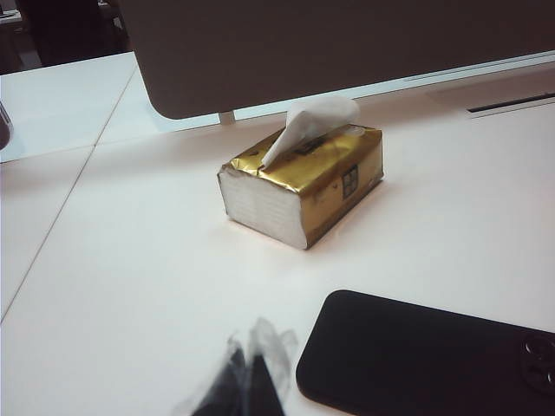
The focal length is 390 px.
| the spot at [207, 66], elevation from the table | 9.0 centimetres. |
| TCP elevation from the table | 13.4 centimetres. |
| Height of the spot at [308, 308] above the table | 0.0 centimetres. |
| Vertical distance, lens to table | 21.7 centimetres. |
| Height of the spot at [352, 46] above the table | 8.1 centimetres. |
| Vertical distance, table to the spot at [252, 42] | 11.0 centimetres. |
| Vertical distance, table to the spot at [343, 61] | 6.2 centimetres. |
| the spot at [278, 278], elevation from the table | 0.0 centimetres. |
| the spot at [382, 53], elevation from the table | 6.4 centimetres. |
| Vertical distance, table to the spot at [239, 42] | 11.3 centimetres. |
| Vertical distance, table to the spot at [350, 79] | 3.5 centimetres. |
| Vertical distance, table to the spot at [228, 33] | 12.6 centimetres. |
